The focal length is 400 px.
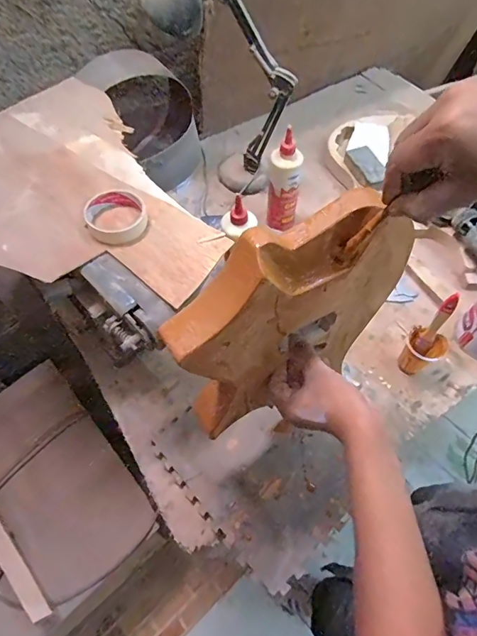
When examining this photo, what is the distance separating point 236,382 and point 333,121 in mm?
961

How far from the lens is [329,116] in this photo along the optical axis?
1.116 meters

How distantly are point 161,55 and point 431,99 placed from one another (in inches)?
29.68

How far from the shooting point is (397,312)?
805 millimetres

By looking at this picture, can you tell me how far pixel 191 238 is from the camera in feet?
1.877

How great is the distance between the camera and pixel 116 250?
21.80 inches

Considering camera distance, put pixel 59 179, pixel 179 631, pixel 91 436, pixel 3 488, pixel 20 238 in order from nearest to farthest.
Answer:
pixel 20 238, pixel 59 179, pixel 3 488, pixel 179 631, pixel 91 436

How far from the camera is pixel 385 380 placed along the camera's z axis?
73.1 centimetres

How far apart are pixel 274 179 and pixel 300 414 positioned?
27.40 inches

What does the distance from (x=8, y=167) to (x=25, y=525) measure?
840 mm

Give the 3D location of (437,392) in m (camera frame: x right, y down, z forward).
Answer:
(0.360, 0.135, 0.715)

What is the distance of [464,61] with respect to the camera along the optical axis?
1.673 metres

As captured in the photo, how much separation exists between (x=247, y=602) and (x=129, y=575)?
362 millimetres

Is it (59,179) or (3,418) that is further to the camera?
(3,418)

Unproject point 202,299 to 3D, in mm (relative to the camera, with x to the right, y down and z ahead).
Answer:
(-32, -16, 356)

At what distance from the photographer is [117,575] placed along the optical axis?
1080 mm

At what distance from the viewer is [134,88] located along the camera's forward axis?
96.5cm

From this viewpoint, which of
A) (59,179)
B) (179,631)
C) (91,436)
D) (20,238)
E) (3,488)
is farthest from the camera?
(91,436)

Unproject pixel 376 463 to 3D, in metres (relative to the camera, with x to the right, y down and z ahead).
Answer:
(0.134, 0.142, 0.385)

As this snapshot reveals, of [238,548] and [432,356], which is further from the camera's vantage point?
[432,356]

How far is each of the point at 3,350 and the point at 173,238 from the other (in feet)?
2.815

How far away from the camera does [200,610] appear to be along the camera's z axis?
3.779 feet

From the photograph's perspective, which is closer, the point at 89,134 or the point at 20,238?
the point at 20,238
